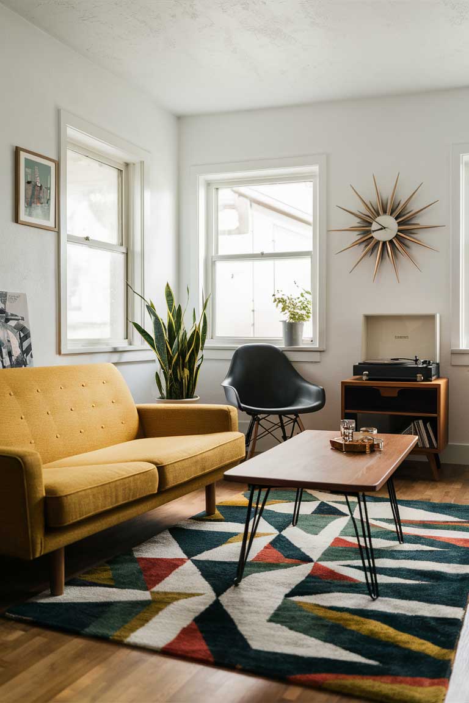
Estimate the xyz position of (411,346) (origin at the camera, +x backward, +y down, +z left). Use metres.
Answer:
(-4.82, -0.04, -1.29)

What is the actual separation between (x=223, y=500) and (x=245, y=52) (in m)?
2.74

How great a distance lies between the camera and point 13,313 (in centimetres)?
357

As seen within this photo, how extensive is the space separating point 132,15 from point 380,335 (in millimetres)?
2694

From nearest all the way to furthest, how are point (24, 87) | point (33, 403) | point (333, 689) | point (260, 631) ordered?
point (333, 689) → point (260, 631) → point (33, 403) → point (24, 87)

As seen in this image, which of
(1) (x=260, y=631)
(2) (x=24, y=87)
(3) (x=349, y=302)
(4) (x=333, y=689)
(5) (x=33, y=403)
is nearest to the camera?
(4) (x=333, y=689)

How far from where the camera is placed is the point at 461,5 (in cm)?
352

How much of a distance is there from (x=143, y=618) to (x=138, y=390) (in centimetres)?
282

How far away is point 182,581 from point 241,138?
149 inches

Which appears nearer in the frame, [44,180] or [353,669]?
[353,669]

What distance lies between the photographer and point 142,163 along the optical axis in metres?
4.93

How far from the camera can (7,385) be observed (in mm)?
2910

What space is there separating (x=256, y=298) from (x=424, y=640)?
368cm

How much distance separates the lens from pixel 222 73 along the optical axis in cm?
448

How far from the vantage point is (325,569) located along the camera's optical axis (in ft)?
8.63

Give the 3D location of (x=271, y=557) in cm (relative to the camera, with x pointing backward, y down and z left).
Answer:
(-279, 86, -15)

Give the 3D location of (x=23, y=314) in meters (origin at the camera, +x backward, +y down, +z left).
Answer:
(-3.64, -0.20, 1.15)

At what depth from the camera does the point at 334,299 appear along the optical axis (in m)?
5.07

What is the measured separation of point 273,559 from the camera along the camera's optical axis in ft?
9.06

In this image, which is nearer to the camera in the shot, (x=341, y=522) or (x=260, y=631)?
(x=260, y=631)

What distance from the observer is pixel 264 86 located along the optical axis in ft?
15.5

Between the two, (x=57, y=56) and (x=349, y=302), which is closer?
(x=57, y=56)

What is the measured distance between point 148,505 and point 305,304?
2784mm
